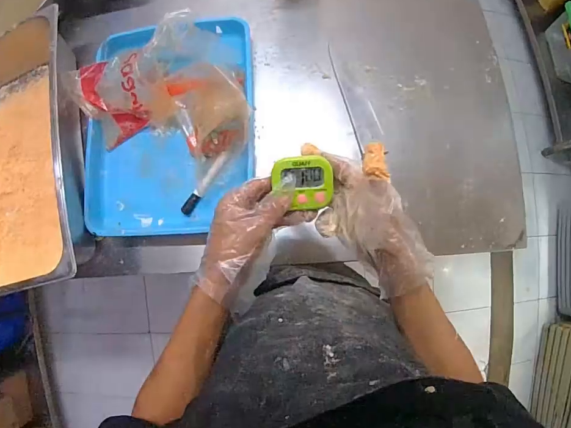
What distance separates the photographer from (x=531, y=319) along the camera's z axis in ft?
4.666

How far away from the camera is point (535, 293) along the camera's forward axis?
1.426m

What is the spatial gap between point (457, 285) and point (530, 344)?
0.503 metres

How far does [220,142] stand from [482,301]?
1370 mm

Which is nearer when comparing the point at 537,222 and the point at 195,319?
the point at 195,319

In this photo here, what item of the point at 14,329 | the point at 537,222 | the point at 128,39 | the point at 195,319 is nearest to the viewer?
the point at 195,319

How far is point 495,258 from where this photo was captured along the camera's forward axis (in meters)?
1.462

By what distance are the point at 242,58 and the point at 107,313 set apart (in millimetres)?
1340

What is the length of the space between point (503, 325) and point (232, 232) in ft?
4.967

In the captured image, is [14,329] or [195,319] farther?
[14,329]

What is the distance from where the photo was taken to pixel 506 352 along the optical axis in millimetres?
1385

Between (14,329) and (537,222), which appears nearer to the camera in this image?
(14,329)

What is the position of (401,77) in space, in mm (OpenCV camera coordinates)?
(226, -270, 677)

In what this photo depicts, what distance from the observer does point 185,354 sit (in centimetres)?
38.2

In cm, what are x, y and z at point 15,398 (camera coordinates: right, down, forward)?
(-102.1, 66.7, 101.2)

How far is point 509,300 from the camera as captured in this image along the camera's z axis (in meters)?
1.450

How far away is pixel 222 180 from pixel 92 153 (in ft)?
0.819

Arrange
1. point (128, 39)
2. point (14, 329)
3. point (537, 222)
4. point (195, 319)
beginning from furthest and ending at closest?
1. point (537, 222)
2. point (14, 329)
3. point (128, 39)
4. point (195, 319)

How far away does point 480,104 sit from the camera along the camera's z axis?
0.682 meters

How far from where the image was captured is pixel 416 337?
400 millimetres

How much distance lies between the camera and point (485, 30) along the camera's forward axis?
2.318ft

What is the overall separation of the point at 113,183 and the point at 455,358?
2.030ft

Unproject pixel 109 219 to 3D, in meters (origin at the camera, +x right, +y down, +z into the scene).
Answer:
(-0.316, 0.005, 0.622)
